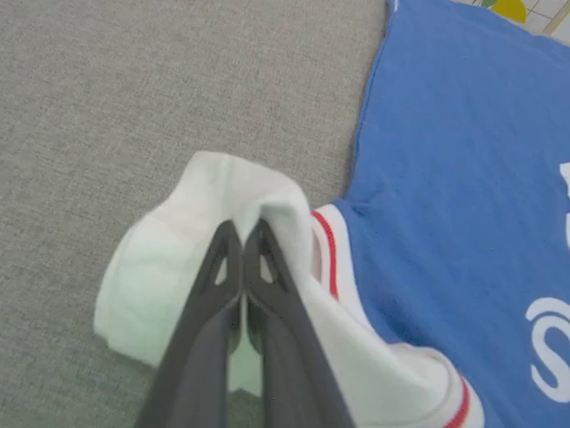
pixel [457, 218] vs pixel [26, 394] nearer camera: Pixel [26, 394].
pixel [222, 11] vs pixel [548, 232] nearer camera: Pixel [548, 232].
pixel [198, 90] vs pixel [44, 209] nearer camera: Pixel [44, 209].
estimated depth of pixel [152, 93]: 0.191 m.
